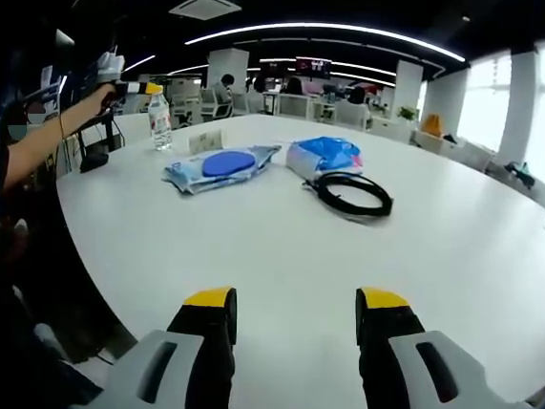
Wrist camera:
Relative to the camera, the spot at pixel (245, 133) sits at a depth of 69.0 centimetres.
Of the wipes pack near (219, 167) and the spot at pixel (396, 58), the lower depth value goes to the wipes pack near (219, 167).
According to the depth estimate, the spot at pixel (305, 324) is 13.7 centimetres from the camera.
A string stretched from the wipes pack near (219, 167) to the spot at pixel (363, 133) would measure 88.9 centimetres.
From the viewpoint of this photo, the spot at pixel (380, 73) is 451.8 centimetres away.
